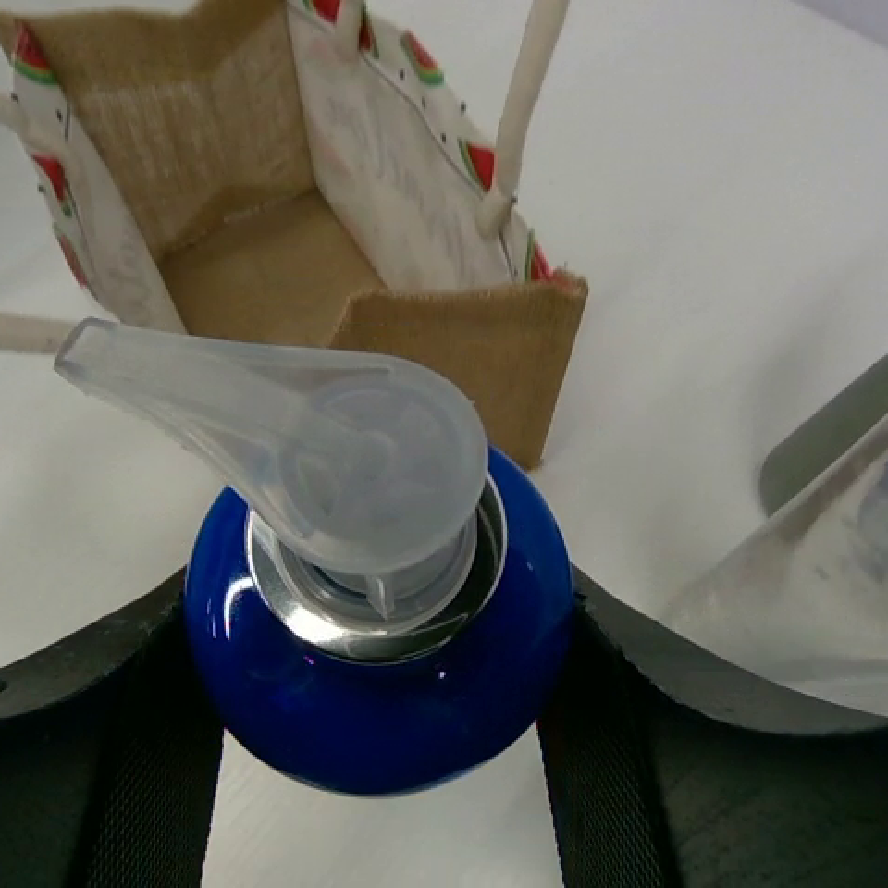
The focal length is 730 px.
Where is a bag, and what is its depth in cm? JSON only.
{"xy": [296, 185], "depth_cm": 40.7}
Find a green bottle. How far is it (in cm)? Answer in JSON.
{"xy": [864, 402], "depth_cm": 27.9}
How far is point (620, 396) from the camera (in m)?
0.382
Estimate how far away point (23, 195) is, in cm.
43.0
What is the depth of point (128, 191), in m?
0.317
